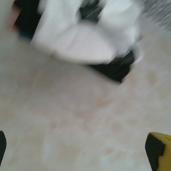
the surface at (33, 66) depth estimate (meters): 0.272
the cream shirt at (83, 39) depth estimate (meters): 0.258
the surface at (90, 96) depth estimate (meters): 0.305
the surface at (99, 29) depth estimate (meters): 0.283
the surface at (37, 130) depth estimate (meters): 0.230
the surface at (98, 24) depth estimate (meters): 0.293
